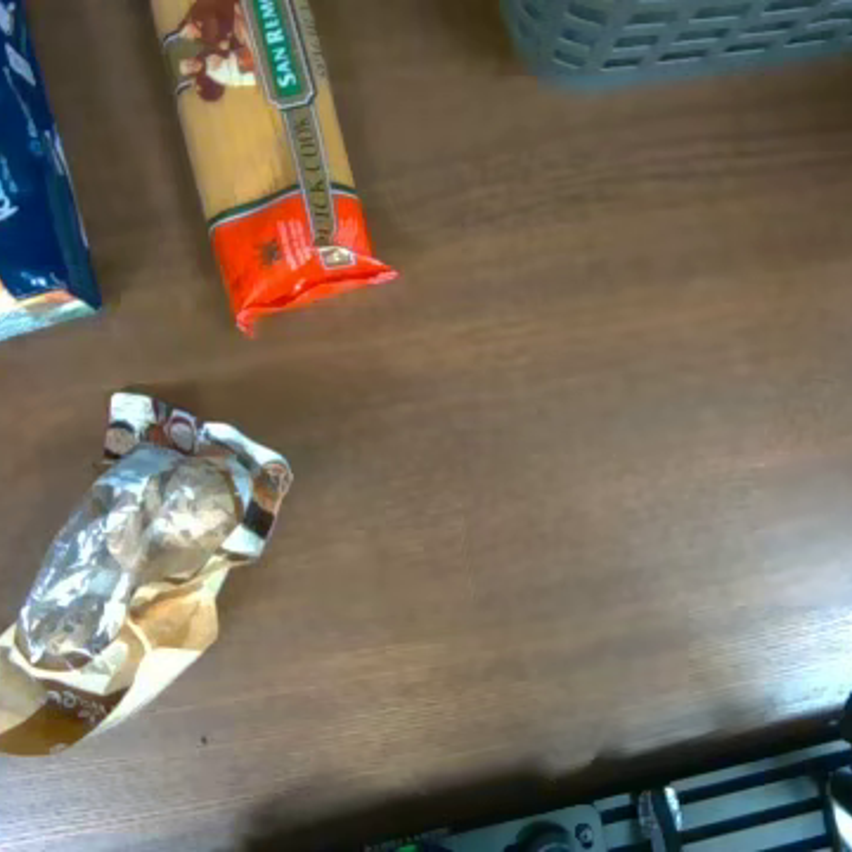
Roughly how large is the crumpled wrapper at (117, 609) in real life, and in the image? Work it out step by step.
Physical size: about 18.1 cm
Opposite edges: (43, 754), (214, 421)
Size in pixels = sqrt((214 - 43)^2 + (754 - 421)^2) = 374 px
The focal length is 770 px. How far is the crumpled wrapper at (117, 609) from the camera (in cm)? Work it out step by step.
Depth = focal length * physical size / size in pixels = 770 * 18.1 / 374 = 37.3 cm
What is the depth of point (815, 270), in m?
0.457
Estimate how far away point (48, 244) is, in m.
0.372
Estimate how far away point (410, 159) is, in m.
0.440
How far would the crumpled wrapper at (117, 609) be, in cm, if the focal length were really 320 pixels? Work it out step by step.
Depth = focal length * physical size / size in pixels = 320 * 18.1 / 374 = 15.5 cm
